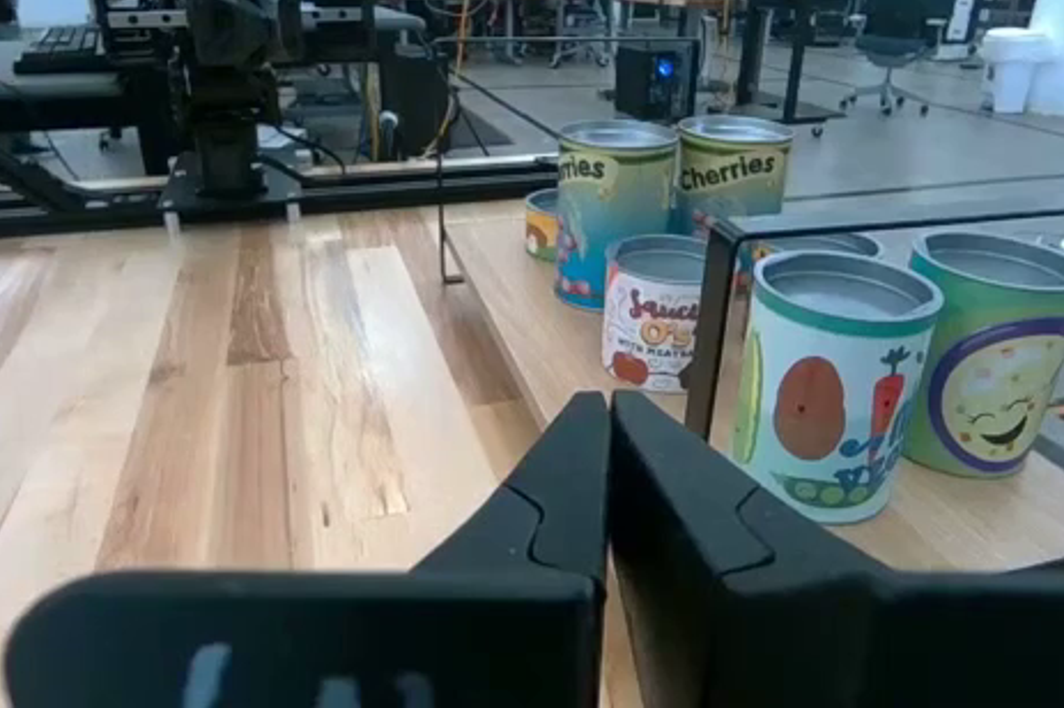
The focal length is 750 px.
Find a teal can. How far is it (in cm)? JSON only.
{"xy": [614, 164], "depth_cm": 40.5}
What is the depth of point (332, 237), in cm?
68.7
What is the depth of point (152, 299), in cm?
56.1
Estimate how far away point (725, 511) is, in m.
0.070
